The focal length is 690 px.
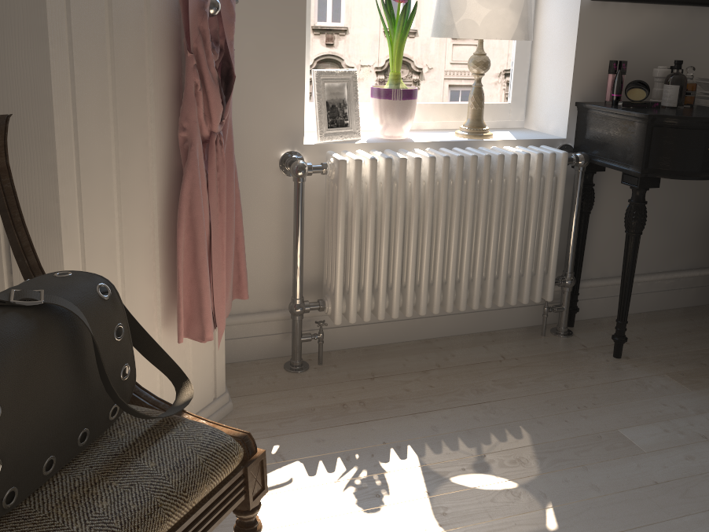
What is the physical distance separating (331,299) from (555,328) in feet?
2.97

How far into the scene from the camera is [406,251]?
7.19ft

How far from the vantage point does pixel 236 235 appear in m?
1.84

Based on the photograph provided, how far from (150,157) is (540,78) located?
62.0 inches

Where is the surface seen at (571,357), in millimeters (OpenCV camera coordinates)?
(725, 304, 2361)

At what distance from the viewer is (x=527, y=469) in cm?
177

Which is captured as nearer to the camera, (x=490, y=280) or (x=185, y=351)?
(x=185, y=351)

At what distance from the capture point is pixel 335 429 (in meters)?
1.91

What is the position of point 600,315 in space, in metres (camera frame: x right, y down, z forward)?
(0.94, 0.19, 2.69)

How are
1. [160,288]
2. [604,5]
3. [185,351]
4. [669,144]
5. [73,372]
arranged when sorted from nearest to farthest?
[73,372]
[160,288]
[185,351]
[669,144]
[604,5]

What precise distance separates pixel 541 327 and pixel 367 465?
109cm

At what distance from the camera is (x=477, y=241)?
223 cm

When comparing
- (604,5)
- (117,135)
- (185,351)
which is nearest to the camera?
(117,135)

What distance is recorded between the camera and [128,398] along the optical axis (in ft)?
3.36

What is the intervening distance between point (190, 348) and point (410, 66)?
1256 mm

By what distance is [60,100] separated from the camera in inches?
49.5

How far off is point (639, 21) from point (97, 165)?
191 centimetres

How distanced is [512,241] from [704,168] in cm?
62

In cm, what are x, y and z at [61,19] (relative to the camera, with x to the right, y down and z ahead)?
(-53, -45, 122)

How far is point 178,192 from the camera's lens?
162 centimetres

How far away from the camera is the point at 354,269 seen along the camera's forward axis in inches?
83.0

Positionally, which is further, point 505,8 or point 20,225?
point 505,8

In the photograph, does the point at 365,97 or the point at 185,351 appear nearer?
the point at 185,351
